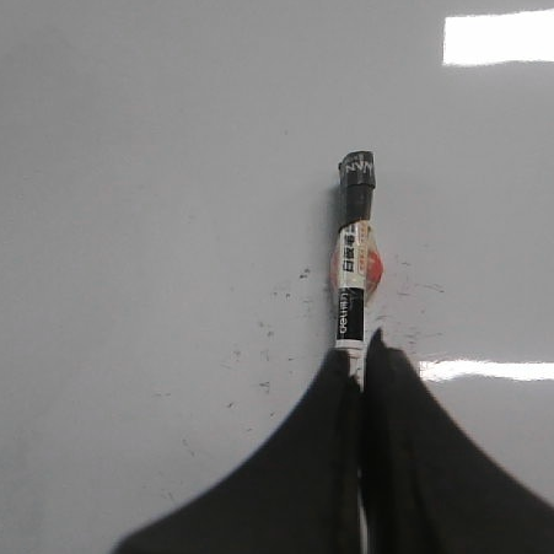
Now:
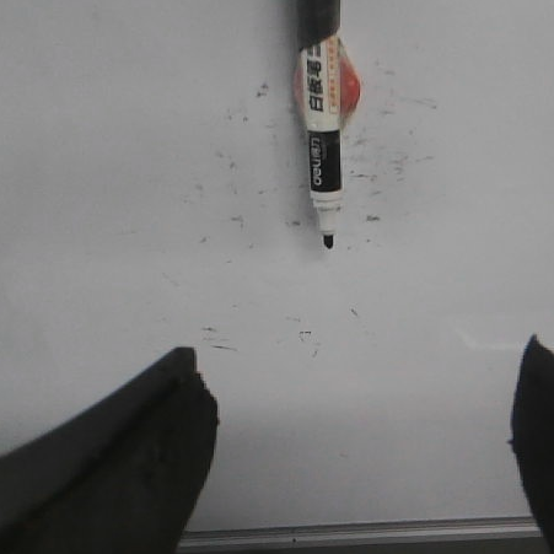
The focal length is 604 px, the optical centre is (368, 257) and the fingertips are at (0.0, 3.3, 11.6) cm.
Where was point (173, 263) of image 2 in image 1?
[196, 429]
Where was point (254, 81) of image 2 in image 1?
[299, 266]
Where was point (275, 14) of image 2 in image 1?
[322, 219]
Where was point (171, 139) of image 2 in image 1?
[223, 309]
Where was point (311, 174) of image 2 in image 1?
[338, 327]
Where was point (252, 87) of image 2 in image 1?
[297, 270]
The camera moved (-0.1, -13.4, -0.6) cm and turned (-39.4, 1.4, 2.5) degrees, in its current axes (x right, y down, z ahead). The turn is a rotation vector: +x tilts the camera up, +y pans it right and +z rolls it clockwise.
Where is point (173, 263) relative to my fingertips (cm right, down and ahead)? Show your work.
Same point in image 1: (196, 429)
Lens distortion: small
Without the rotation = (196, 429) rotated by (39.4, -1.4, -2.5) degrees = (170, 3)
Parallax in y = 3 - 263 = -260 px
Pixels from centre = 3 - 257 = -254 px
Depth = (focal length * move down - pixels from centre * move ahead) / parallax = (604 * (-13.4) - (-254) * (-0.6)) / (-260) = (-8093.6 - 152.4) / (-260) = -8246 / (-260) = 31.7 cm
Right of the camera = (x - centre x) * depth / focal length = (173 - 368) * 31.7 / 604 = -10.2 cm
Down from the camera = (y - centre y) * depth / focal length = (263 - 257) * 31.7 / 604 = 0.3 cm
Offset = (right, down, depth) - fingertips = (-10.2, 0.3, 31.7) - (0.0, 3.3, 11.6) = (-10.2, -3.0, 20.1) cm
Between the fingers? no
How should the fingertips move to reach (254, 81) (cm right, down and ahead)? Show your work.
Same point in image 1: (299, 266)
Lens distortion: small
Without the rotation = (299, 266) rotated by (39.4, -1.4, -2.5) degrees = (252, -220)
Parallax in y = -220 - 81 = -301 px
Pixels from centre = -220 - 257 = -477 px
Depth = (focal length * move down - pixels from centre * move ahead) / parallax = (604 * (-13.4) - (-477) * (-0.6)) / (-301) = (-8093.6 - 286.2) / (-301) = -8379.8 / (-301) = 27.8 cm
Right of the camera = (x - centre x) * depth / focal length = (254 - 368) * 27.8 / 604 = -5.2 cm
Down from the camera = (y - centre y) * depth / focal length = (81 - 257) * 27.8 / 604 = -8.1 cm
Offset = (right, down, depth) - fingertips = (-5.2, -8.1, 27.8) - (0.0, 3.3, 11.6) = (-5.2, -11.4, 16.2) cm
Between the fingers? no
